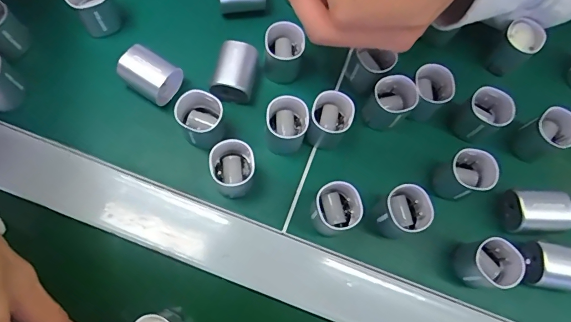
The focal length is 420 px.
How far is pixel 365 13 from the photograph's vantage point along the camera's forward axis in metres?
0.212

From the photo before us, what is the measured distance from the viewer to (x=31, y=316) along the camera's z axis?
0.211 metres

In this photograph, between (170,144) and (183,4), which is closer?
(170,144)

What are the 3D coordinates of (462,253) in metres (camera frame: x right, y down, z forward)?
(0.124, 0.065, 0.292)

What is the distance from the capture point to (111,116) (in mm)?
312

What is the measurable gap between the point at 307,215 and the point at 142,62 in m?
0.155

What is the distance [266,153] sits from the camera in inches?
11.94

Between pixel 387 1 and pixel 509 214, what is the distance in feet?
0.564

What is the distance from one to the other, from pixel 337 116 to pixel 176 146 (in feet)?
0.394

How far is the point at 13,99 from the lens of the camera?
29.8 centimetres

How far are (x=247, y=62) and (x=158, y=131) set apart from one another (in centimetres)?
8.4

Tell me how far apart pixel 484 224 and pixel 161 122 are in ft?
0.816

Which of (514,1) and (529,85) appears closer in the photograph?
(514,1)

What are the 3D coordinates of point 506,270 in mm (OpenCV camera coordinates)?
(143, 71, 269)

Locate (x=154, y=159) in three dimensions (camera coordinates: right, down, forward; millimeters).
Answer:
(-95, -1, 304)

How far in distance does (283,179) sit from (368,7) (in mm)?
132

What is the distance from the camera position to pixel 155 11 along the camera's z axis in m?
0.334

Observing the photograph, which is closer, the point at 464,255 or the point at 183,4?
the point at 464,255

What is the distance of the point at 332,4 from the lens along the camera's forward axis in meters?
0.216

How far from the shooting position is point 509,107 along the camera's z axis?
29.5 centimetres

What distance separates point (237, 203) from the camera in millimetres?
287
